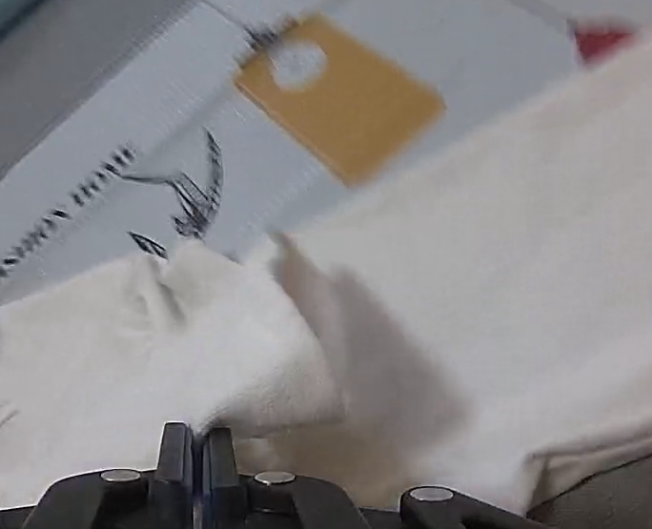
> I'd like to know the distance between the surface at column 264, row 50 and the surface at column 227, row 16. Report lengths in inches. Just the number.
1.9
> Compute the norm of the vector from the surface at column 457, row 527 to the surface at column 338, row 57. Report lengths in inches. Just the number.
11.7
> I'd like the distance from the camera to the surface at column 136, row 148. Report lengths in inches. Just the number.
14.7
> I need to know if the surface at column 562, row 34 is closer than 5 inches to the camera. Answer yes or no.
no
